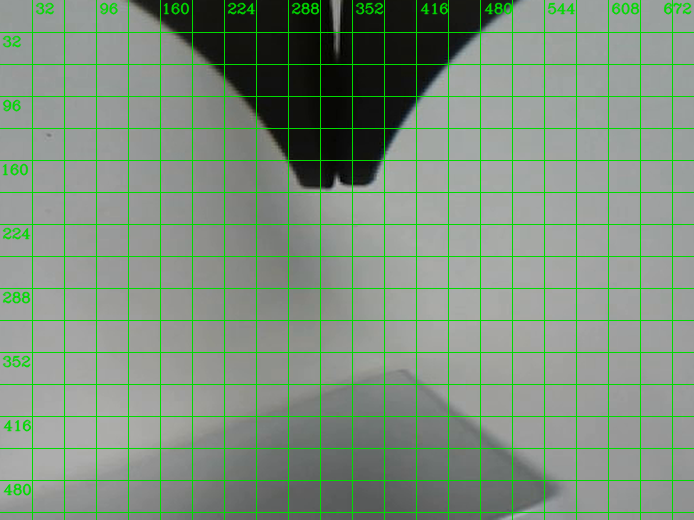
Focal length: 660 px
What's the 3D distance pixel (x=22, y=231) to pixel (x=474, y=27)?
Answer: approx 14.3 inches
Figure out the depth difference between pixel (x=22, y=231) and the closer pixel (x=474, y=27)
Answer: Something like 12.0 inches.
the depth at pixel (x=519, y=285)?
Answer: 15.4 inches, roughly.
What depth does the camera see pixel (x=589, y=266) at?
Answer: The depth is 15.5 inches.
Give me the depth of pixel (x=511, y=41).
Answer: Somewhere near 15.8 inches.
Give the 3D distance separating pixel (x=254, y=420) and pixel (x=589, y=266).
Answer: Close to 8.4 inches.
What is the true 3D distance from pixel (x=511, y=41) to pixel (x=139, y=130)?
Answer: About 8.6 inches, straight-line.
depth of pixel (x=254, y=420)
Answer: Depth: 14.4 inches.
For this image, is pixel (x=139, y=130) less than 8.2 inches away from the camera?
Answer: No
